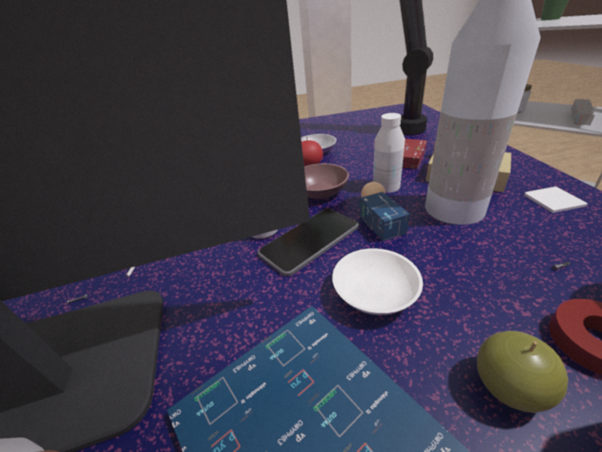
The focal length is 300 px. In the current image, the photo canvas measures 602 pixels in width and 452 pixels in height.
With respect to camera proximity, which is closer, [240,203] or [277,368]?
[240,203]

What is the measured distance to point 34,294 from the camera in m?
0.418

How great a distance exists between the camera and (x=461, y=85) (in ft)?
1.154

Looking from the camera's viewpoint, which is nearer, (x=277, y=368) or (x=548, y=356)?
(x=548, y=356)

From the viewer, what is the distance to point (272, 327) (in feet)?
1.092

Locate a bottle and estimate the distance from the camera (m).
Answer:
(389,153), 0.497 m

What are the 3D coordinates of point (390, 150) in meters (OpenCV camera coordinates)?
(0.149, -0.126, 0.494)

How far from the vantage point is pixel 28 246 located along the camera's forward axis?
22.8 cm

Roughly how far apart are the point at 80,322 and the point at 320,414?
303 millimetres

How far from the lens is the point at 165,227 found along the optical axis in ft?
0.829

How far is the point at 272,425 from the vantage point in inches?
9.60

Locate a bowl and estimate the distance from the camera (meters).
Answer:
(377, 281), 0.366 meters

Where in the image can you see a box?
(384, 215)

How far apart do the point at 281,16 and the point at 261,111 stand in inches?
2.40

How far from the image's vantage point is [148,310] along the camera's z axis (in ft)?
1.176

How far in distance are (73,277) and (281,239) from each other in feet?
0.837

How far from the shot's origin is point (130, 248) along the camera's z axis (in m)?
0.254

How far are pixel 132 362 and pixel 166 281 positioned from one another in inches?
4.93

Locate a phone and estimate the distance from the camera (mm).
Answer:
[307,241], 437 mm

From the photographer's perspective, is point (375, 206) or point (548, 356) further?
point (375, 206)

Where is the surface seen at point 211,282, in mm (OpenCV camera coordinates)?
(-121, 76, 401)
